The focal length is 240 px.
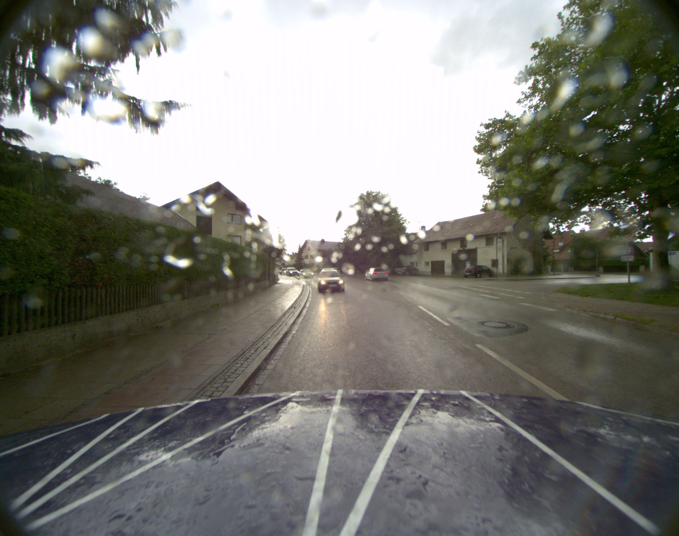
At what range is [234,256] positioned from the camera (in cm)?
1082

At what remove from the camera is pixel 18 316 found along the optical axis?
3.39m

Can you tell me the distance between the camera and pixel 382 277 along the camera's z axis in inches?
933

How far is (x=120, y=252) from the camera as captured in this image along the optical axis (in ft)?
16.2

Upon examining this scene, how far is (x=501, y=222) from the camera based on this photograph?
2948cm

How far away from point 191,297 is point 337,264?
47.0m

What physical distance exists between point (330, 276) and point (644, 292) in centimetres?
1607

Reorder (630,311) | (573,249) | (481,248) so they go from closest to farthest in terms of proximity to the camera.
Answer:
(630,311)
(481,248)
(573,249)

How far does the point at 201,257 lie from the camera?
26.1 feet

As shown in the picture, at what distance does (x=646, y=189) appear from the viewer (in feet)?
23.1

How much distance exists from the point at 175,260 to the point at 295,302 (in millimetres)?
5281

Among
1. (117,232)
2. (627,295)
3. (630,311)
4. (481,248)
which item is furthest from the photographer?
(481,248)

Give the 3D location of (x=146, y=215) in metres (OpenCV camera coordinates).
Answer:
(-8.41, -2.40, 10.31)

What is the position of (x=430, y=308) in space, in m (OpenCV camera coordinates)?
(3.38, 1.44, 8.97)

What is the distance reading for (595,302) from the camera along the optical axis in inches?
352

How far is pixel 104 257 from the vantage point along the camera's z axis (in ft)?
15.1

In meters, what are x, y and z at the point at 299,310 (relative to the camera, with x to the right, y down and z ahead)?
(-1.60, 1.52, 9.16)

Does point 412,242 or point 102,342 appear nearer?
point 102,342

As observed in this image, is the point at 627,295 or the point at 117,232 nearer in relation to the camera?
the point at 117,232

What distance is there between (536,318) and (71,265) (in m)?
10.8

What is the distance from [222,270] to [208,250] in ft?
3.89

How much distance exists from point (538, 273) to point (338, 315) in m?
35.2

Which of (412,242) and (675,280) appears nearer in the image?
(675,280)
